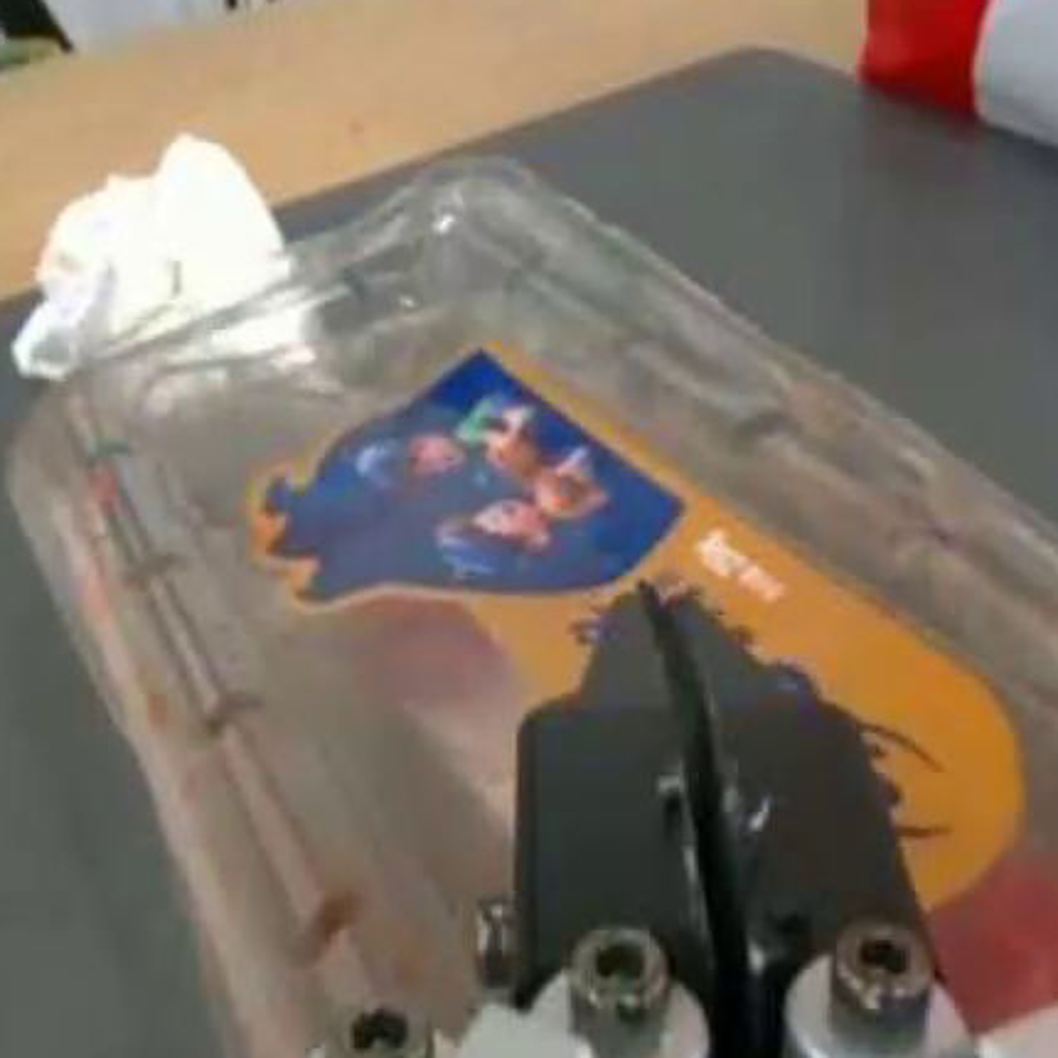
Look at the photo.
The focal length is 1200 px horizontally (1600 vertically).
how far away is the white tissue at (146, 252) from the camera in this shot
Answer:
27.1 centimetres
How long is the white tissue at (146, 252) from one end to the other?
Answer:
5.3 centimetres
